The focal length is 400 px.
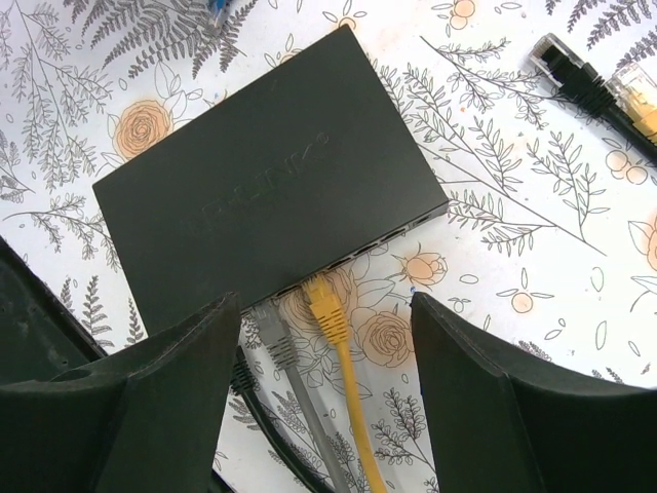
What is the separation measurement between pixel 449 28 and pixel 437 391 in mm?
181

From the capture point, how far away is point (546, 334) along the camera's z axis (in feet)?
0.595

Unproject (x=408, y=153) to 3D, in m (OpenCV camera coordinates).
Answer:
(0.035, -0.043, 0.178)

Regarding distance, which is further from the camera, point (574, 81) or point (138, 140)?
point (138, 140)

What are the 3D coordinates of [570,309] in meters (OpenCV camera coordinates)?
(0.109, 0.026, 0.180)

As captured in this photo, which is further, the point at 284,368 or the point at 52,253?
the point at 52,253

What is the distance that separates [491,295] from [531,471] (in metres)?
0.132

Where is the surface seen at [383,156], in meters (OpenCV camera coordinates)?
(0.024, -0.042, 0.181)

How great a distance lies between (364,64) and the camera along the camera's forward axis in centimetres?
18.6

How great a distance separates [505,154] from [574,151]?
0.098ft

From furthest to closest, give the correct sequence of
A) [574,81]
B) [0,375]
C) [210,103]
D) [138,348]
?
[0,375] > [210,103] > [574,81] > [138,348]

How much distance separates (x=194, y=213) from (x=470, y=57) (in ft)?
0.520

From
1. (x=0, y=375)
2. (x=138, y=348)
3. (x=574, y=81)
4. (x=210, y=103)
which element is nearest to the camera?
(x=138, y=348)

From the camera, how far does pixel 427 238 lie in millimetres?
197

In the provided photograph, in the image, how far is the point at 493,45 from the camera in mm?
198

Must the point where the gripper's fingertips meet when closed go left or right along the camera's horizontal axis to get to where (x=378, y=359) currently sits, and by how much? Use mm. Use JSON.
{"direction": "right", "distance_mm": 26}

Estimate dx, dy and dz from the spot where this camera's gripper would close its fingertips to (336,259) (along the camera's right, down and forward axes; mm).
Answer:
(5, -15, 33)

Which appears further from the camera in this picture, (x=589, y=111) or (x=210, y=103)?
(x=210, y=103)

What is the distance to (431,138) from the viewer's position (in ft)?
0.660

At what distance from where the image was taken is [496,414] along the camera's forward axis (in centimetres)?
7.3

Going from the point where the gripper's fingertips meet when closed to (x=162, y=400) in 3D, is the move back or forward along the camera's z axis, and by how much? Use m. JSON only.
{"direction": "back", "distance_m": 0.069}

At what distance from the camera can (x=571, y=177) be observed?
0.184 metres

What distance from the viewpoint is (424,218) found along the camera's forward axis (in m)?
0.185

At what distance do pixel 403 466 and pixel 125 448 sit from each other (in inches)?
6.24

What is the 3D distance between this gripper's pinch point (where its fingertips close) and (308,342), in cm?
6.4

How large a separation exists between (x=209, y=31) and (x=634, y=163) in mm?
235

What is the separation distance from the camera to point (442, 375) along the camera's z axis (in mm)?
107
